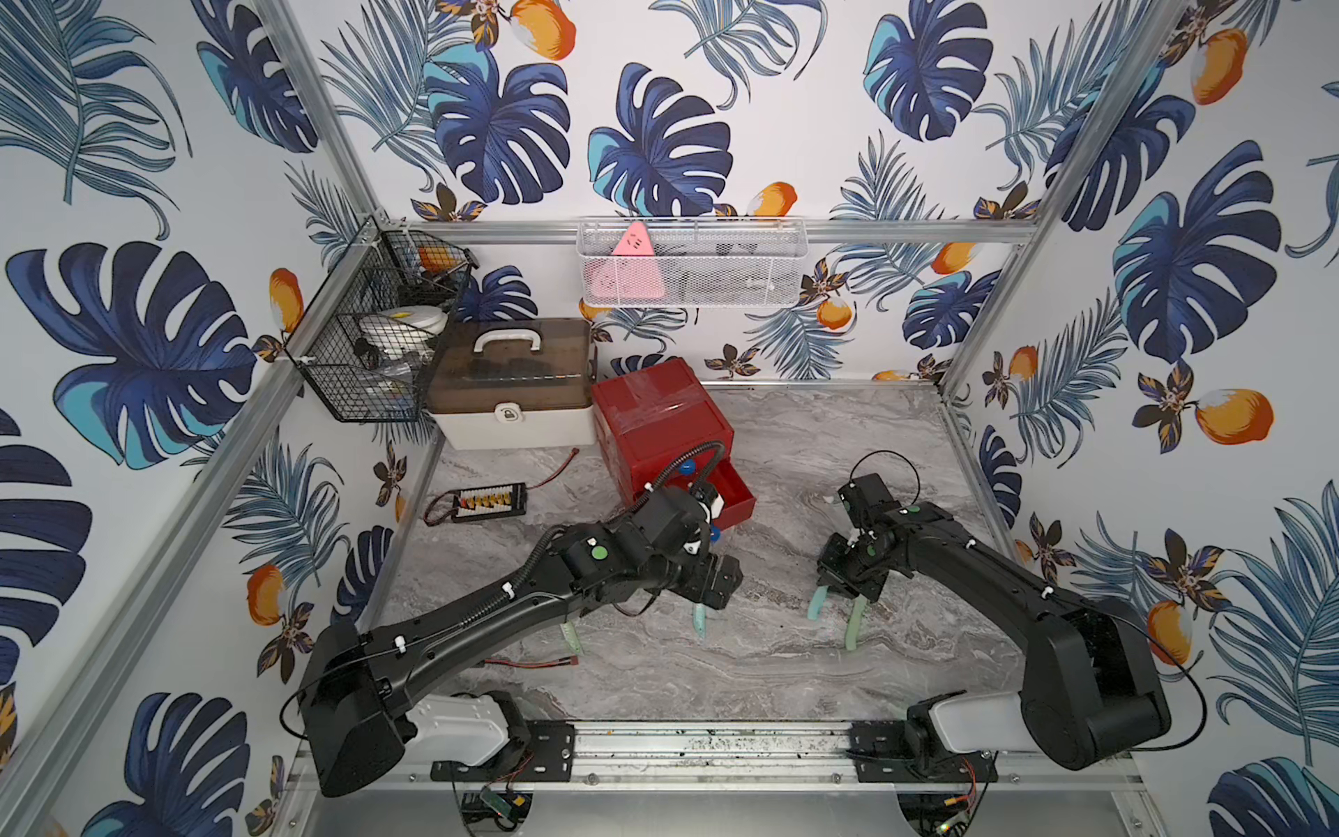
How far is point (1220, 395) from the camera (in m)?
0.640
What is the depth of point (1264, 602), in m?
0.583
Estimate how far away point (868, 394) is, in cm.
122.6
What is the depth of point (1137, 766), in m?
0.753
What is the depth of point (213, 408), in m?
0.621
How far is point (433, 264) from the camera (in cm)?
98.0
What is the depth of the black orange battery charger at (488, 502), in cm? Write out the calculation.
Endpoints: (452, 507), (525, 497)
Physical size: about 14.2 cm
Apparent size = sqrt((525 - 452)^2 + (507 - 497)^2) = 74 px
Focal length: about 520 px
Depth = focal length * physical size / apparent size = 520 * 14.2 / 74 = 99.8 cm
